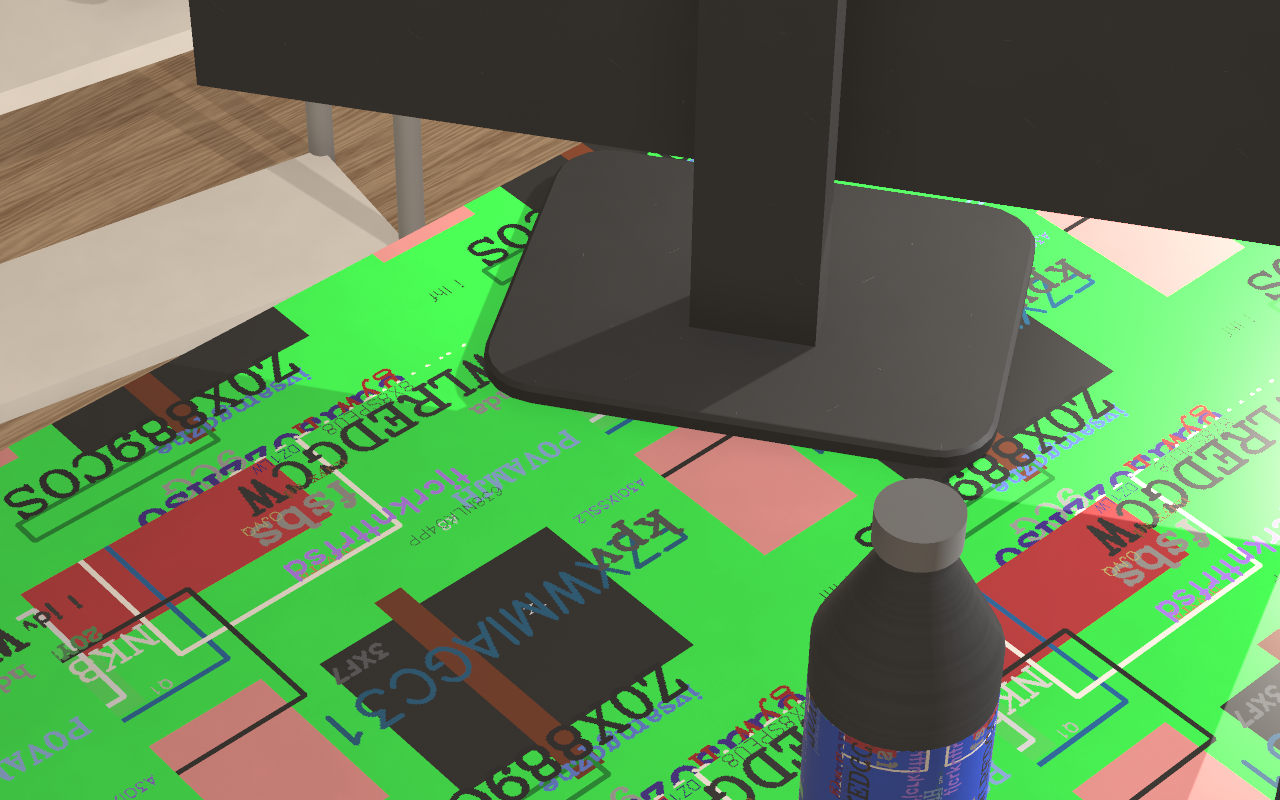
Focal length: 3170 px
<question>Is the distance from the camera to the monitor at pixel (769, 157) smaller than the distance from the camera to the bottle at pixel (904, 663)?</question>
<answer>Nope</answer>
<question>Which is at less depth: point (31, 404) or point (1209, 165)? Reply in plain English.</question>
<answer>Point (1209, 165).</answer>
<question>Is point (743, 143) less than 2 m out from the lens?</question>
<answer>Yep</answer>
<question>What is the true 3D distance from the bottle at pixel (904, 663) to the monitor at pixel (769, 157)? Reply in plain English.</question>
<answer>~0.33 m</answer>
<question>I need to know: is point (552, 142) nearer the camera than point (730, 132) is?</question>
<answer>Nope</answer>
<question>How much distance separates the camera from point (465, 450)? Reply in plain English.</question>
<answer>I'd say 1.32 m.</answer>
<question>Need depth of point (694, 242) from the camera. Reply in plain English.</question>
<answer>About 1.33 m.</answer>
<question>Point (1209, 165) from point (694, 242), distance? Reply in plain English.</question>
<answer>approx 0.21 m</answer>
